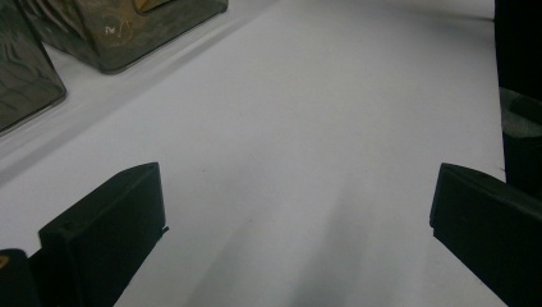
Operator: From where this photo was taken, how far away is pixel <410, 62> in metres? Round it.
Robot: 0.26 m
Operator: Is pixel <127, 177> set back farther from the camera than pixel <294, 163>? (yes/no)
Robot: no
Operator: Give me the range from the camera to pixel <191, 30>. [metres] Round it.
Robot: 0.25 m
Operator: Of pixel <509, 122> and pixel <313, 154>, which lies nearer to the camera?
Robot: pixel <313, 154>
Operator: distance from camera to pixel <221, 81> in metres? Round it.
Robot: 0.21 m
